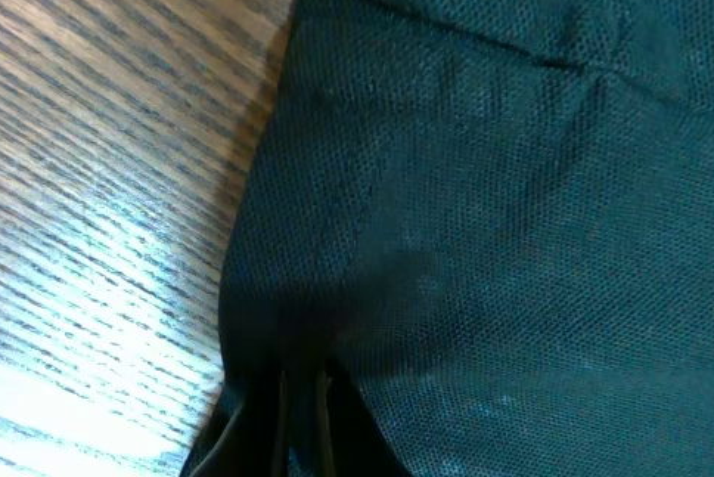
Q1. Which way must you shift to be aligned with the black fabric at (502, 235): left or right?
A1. Right

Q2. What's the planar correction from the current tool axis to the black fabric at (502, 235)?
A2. 0.039 meters to the right, 0.028 meters up

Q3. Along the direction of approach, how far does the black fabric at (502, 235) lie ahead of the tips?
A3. 0.010 meters

